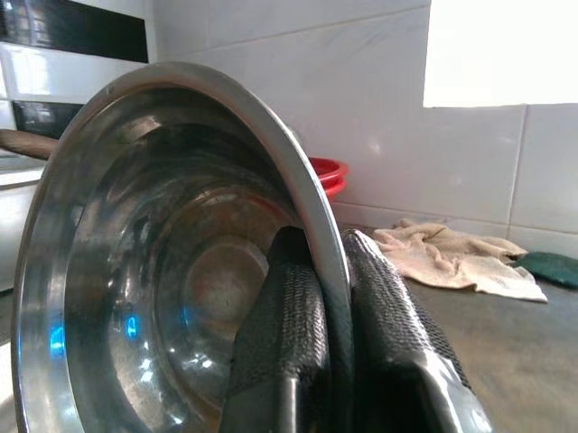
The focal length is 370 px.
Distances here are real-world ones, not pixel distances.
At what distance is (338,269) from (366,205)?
56.3 centimetres

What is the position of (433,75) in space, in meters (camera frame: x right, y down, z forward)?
(0.204, -0.198, 0.524)

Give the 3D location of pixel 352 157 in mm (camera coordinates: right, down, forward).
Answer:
(103, -93, 618)

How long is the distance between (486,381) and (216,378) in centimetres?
20.1

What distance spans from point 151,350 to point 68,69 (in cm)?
75.7

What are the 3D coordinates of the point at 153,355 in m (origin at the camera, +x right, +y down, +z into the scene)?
(-0.060, 0.062, 0.158)

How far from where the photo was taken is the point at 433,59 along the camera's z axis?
1.709 feet

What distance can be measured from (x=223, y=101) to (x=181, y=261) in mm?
94

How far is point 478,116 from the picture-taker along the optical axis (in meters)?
0.500

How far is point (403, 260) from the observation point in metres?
0.460

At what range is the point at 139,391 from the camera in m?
0.153

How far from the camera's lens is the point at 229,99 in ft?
0.277

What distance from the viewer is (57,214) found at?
153 mm

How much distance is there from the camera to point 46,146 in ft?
0.889

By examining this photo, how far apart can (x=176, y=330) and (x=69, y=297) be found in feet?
0.163

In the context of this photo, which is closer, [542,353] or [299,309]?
[299,309]

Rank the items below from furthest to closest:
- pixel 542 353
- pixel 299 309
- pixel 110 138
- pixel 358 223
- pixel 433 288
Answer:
pixel 358 223, pixel 433 288, pixel 542 353, pixel 110 138, pixel 299 309

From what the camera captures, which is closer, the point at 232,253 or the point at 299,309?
the point at 299,309

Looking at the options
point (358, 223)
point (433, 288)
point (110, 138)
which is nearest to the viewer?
point (110, 138)

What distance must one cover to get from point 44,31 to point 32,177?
482mm

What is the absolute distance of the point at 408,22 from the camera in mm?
530

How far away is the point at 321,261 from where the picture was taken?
7.0 centimetres

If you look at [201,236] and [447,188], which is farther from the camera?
[447,188]
